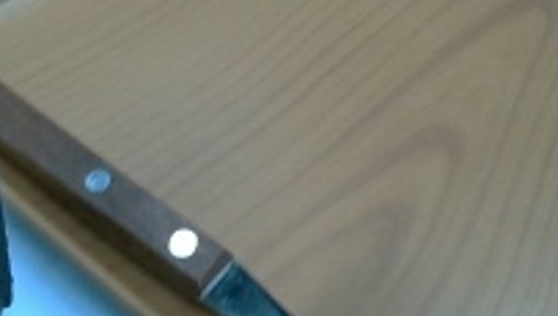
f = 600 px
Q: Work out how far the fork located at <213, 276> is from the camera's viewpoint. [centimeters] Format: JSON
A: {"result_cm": 14.1}
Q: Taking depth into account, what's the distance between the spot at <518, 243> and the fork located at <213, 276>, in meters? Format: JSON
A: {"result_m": 0.091}
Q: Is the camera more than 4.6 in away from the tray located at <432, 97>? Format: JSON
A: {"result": true}
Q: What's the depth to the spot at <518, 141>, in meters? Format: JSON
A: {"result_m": 0.200}
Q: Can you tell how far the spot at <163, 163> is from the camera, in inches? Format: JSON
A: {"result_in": 6.5}
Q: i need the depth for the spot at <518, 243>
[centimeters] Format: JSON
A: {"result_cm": 17.6}
